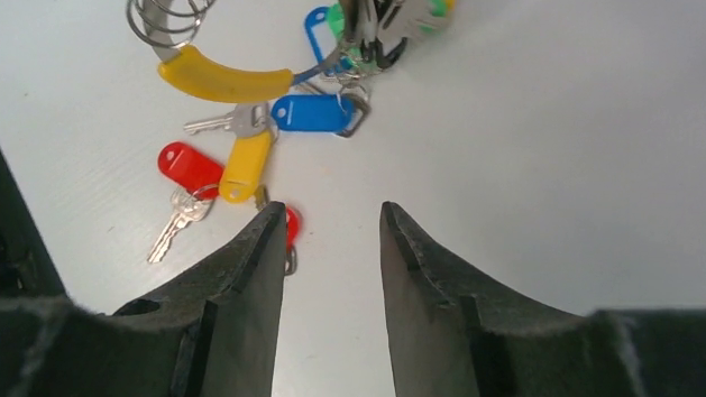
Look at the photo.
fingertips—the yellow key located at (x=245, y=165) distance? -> 13.4 cm
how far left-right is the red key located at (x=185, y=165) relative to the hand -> 8.6 cm left
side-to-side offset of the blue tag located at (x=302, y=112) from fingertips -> 1.7 cm left
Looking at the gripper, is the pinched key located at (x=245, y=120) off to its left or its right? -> left
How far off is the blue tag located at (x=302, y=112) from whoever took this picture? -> 27.4 cm
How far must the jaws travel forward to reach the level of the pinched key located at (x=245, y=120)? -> 11.4 cm
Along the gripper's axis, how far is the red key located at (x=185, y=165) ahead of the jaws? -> 9.3 cm
